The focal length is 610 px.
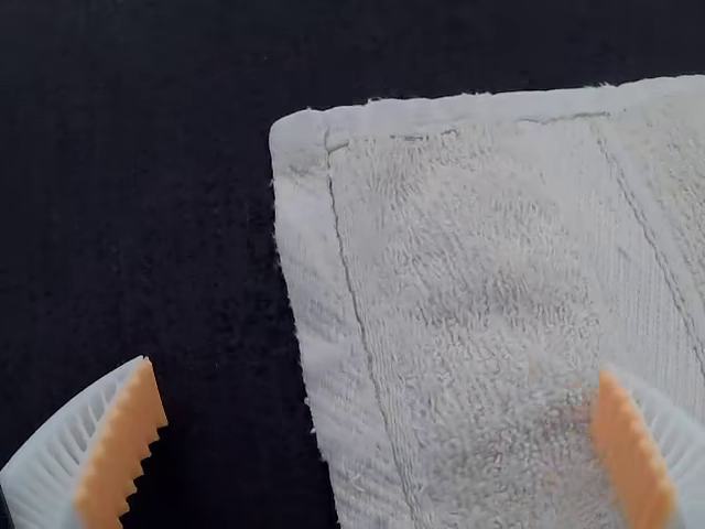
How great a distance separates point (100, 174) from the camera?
0.439ft

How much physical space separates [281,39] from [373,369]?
95mm

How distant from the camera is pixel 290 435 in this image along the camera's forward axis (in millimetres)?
110

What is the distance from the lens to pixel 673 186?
13.9cm

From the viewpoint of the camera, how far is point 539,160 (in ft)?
0.458

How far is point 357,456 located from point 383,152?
0.069 metres

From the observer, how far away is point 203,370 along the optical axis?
0.114m

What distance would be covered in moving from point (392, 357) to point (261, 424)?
29 mm

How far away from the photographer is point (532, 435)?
0.111m

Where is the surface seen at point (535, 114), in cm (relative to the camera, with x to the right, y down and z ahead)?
(4.0, -4.1, 14.6)

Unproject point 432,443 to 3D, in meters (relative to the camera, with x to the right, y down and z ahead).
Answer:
(0.010, 0.031, 0.110)

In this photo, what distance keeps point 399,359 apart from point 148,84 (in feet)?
0.327

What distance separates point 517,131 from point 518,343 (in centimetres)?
5.5

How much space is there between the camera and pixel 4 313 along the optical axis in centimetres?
11.7

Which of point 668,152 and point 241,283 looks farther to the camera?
point 668,152

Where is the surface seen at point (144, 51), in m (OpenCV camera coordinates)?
(-0.068, -0.065, 0.153)

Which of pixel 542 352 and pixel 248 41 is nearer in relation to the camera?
pixel 542 352

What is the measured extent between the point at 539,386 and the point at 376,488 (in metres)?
0.038

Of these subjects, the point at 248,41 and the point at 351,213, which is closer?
the point at 351,213

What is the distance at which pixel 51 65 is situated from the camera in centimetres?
15.1

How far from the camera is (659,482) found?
2.99 inches
